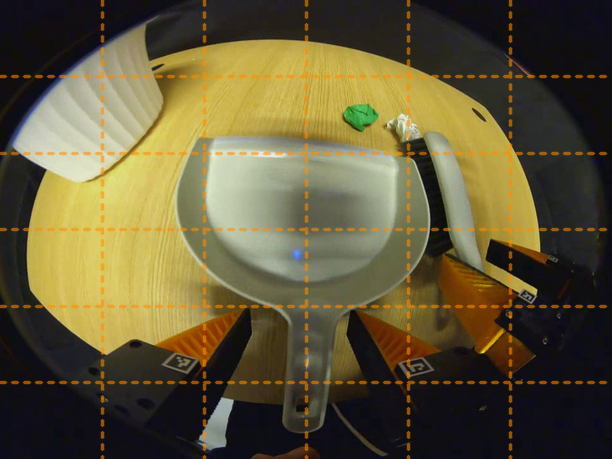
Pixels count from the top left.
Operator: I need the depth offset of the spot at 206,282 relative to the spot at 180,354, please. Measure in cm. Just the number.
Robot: 9.9
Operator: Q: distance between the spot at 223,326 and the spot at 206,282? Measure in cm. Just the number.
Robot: 7.0
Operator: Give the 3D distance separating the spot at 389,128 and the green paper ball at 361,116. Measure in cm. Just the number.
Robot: 4.6
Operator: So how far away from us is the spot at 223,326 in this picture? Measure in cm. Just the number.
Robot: 10.7
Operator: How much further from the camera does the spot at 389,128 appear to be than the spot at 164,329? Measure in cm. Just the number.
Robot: 9.4
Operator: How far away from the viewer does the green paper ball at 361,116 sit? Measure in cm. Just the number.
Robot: 22.5
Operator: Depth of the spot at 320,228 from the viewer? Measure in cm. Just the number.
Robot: 18.1
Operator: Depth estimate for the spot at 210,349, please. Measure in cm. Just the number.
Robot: 8.0
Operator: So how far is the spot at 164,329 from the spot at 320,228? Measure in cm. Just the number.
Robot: 19.5
